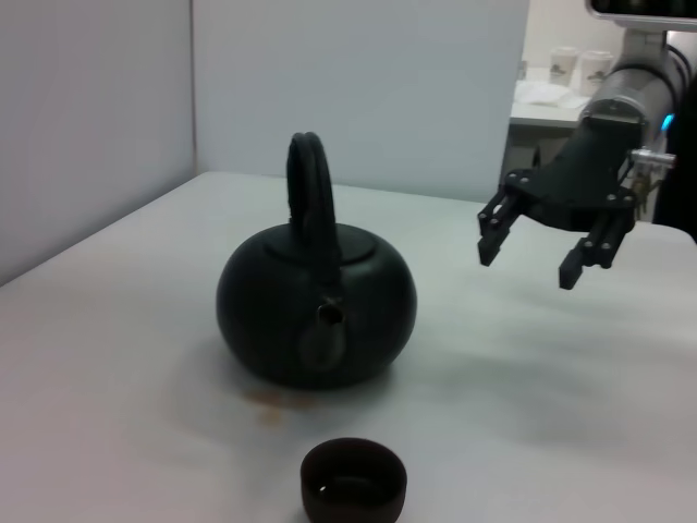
For point x=489, y=183 and the faint brownish stain at x=267, y=402, which is farther from the camera? Point x=489, y=183
Say the depth of point x=373, y=35. Roughly is fine. 779 millimeters
Where along the depth axis is point x=240, y=387, counting from the camera? Roughly is fine. 427 millimeters
Along the viewing direction, how far away is point x=25, y=271? Roughly is fine. 578 millimeters
Along the viewing direction, how far away is point x=134, y=292? Roughly is fine. 545 millimeters
Quick one: depth of point x=88, y=117? Roughly is fine. 633 millimeters
Guess how far point x=344, y=46 is from the lens. Roughly is fine. 790 millimeters
Not the pixel distance, the real one: how far is the faint brownish stain at x=267, y=402 from point x=240, y=387? Roughly is fine. 24 millimeters
